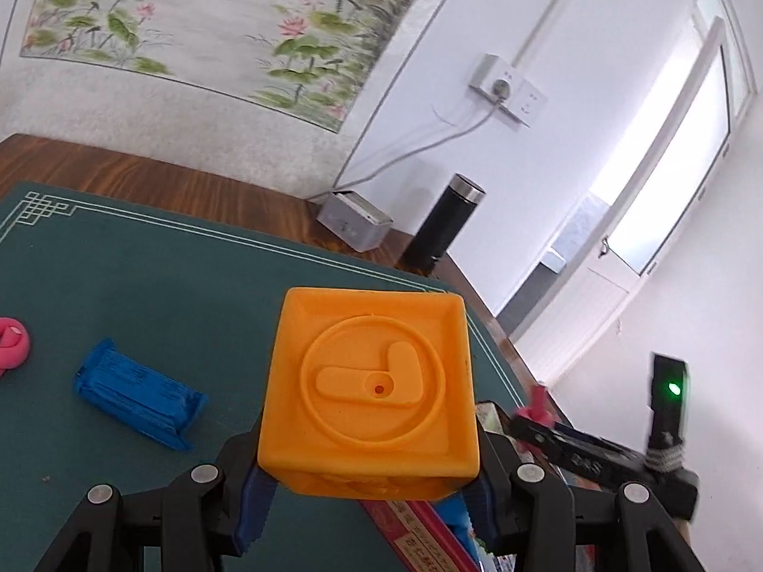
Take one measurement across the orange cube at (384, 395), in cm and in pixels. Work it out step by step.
Real span ≈ 5.2 cm
Opposite edges: (267, 391), (473, 399)
Span in pixels = √((473 - 267)² + (399 - 391)²) = 206 px
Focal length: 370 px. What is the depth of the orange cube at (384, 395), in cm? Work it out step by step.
Depth = focal length × real span / span in pixels = 370 × 5.2 / 206 = 9.3 cm
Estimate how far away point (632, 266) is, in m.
1.21
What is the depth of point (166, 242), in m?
0.40
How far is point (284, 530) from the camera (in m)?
0.23
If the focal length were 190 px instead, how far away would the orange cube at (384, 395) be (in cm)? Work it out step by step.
Depth = focal length × real span / span in pixels = 190 × 5.2 / 206 = 4.8 cm
